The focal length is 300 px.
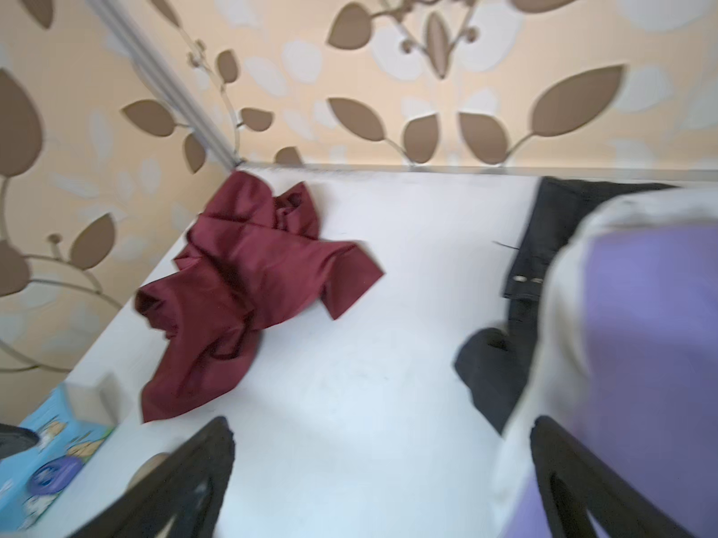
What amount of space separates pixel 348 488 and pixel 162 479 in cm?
28.9

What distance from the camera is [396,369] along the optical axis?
0.35 meters

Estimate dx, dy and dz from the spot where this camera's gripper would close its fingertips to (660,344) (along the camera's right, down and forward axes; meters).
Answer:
(0.143, -0.013, 0.044)

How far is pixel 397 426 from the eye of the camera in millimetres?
320

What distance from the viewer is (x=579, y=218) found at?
1.042 ft

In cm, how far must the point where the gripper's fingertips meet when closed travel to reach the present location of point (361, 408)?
26.7

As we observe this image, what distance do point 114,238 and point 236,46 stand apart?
451 mm

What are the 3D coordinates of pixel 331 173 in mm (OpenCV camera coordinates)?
(-51, -180, 605)

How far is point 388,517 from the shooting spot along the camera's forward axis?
0.28 m

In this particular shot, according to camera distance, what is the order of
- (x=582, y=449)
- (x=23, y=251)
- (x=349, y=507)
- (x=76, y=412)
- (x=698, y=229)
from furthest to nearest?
(x=23, y=251), (x=76, y=412), (x=349, y=507), (x=698, y=229), (x=582, y=449)

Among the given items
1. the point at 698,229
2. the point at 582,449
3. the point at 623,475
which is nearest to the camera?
the point at 582,449

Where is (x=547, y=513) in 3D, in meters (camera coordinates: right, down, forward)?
(0.053, 0.064, 0.083)

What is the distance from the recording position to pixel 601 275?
6.49 inches

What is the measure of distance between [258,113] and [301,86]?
0.499 ft

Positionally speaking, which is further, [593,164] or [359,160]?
[359,160]

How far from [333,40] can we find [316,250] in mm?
295

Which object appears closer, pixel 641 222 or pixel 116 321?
pixel 641 222

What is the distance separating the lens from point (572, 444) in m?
0.07

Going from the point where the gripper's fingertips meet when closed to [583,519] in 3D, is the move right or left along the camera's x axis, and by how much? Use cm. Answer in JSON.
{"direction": "right", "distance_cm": 5.2}

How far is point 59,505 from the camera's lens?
1.465 feet

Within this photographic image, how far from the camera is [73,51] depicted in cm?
57.0

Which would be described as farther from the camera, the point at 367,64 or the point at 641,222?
the point at 367,64

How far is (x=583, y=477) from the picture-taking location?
6.8 centimetres

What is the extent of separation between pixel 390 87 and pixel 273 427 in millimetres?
471

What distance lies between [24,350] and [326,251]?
60.3 cm

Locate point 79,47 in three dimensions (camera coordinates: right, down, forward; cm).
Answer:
(-50.2, -37.5, 57.4)

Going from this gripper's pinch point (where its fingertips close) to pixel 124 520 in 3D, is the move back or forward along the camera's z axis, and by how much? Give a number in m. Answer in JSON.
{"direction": "back", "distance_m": 0.033}
